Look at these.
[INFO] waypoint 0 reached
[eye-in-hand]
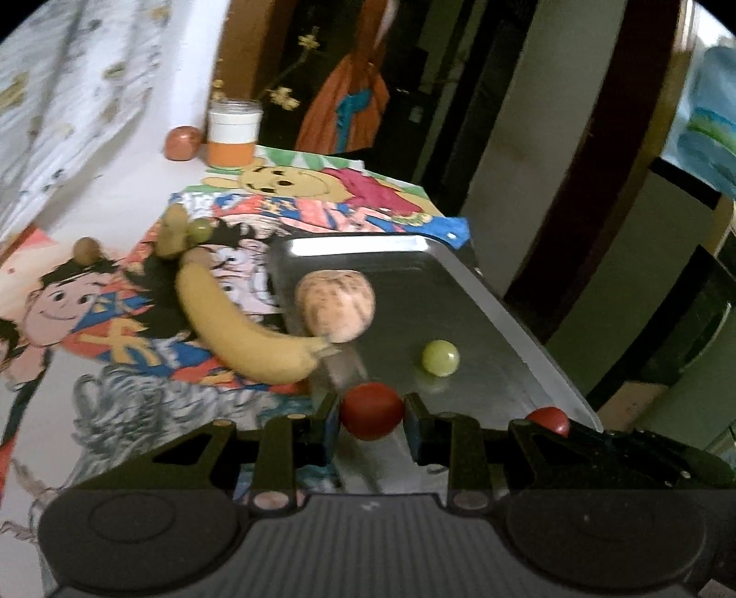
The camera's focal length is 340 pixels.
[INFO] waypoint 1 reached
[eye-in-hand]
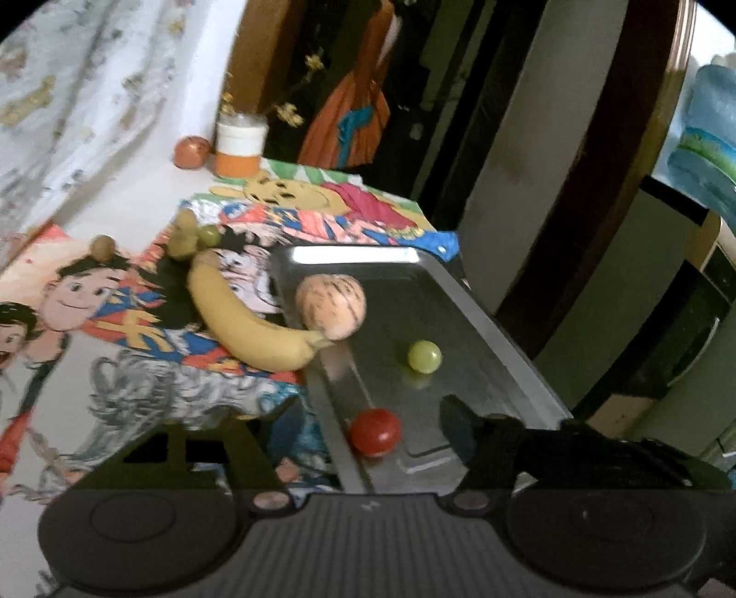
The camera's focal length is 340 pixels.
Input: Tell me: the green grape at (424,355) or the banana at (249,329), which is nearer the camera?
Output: banana
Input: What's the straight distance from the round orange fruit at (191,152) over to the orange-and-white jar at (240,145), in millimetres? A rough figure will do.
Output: 98
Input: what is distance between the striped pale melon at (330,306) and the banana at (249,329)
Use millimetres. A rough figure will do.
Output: 61
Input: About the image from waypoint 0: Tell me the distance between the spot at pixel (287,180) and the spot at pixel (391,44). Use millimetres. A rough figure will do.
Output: 935
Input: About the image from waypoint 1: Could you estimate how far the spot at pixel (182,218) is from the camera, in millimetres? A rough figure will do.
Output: 301
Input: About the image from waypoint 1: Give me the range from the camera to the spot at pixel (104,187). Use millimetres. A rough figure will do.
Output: 330
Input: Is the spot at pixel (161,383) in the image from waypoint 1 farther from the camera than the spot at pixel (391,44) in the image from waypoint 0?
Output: No.
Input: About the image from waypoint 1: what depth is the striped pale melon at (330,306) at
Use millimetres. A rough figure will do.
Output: 244
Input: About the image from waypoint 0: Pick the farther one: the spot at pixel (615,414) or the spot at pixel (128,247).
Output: spot at pixel (615,414)
